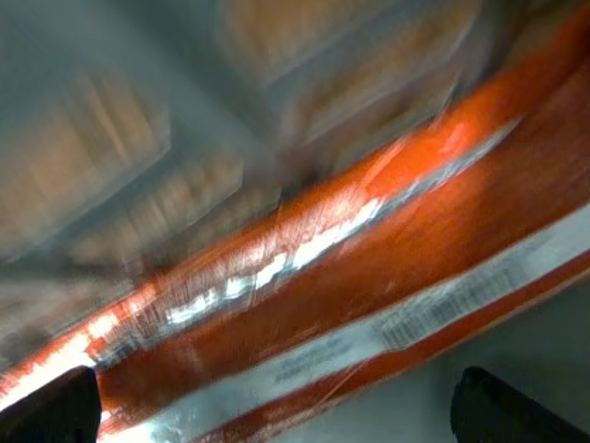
**The point at [559, 163] — depth?**
The point at [559, 163] has a depth from the camera of 7.8 cm.

**The point at [572, 109] — depth?**
The point at [572, 109] has a depth from the camera of 7.7 cm.

**The point at [422, 415] — depth?**
The point at [422, 415] has a depth from the camera of 10.5 cm.

**The point at [478, 215] — depth?**
The point at [478, 215] has a depth from the camera of 7.9 cm.

**The point at [198, 300] — depth?**
The point at [198, 300] has a depth from the camera of 8.5 cm.

**The point at [51, 402] — depth?**
The point at [51, 402] has a depth from the camera of 7.9 cm.

